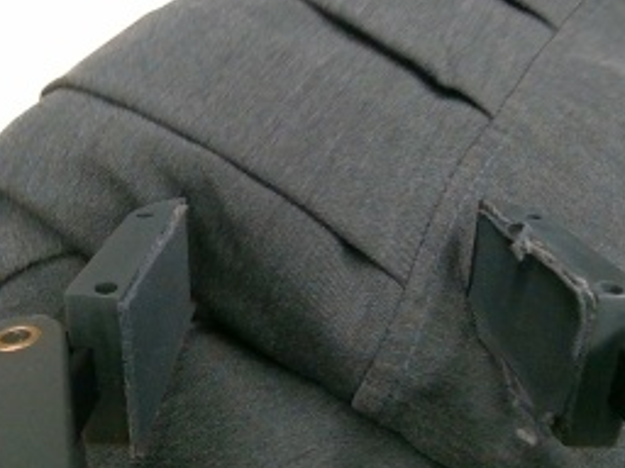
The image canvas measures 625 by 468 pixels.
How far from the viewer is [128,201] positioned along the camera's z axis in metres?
0.107

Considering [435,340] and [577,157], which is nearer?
[435,340]

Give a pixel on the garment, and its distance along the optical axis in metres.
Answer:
[382,142], 0.122 metres

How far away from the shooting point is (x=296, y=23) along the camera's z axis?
0.443ft

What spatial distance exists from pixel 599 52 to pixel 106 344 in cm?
17.6

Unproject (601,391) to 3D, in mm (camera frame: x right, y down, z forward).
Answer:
(40, 22, 75)

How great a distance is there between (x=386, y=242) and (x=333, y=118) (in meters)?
0.032

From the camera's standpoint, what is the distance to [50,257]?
10.2 centimetres

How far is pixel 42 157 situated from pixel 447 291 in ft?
0.286

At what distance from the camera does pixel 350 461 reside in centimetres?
9.9

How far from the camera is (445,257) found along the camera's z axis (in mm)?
113

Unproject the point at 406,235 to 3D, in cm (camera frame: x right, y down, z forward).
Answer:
(2.0, 0.0, 11.2)

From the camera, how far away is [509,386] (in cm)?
10.2

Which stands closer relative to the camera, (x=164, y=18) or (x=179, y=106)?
(x=179, y=106)

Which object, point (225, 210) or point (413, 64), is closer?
point (225, 210)

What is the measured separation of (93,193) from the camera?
0.344 ft

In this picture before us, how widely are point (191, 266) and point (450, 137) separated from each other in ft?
0.224

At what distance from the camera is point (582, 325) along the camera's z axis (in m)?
0.073
